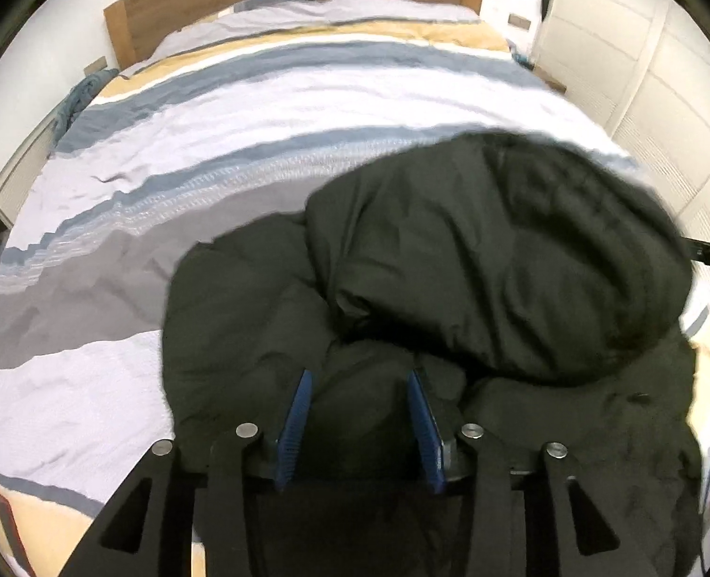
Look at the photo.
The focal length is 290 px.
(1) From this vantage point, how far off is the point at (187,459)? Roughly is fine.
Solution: The depth is 6cm.
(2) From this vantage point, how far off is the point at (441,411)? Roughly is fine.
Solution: The depth is 8cm.
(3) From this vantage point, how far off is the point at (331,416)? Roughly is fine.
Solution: The depth is 12cm.
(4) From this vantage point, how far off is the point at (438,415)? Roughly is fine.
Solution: The depth is 8cm.
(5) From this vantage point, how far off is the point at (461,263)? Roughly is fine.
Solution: The depth is 15cm.
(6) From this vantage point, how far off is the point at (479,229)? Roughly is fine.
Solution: The depth is 15cm.
